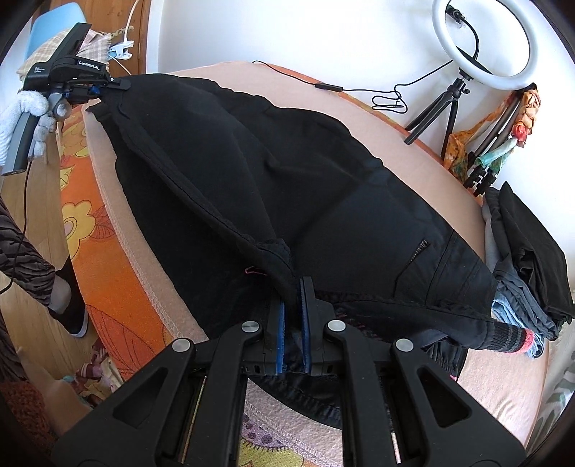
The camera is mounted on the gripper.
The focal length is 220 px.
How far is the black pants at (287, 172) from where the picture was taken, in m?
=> About 0.196m from the camera.
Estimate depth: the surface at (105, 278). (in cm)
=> Looks like 10.9cm.
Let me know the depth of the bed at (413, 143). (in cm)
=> Estimated at 39.9cm.
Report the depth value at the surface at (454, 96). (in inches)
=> Close to 11.8in.
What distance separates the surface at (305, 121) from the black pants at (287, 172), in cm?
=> Approximately 11.7cm.
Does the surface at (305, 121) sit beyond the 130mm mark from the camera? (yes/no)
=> yes
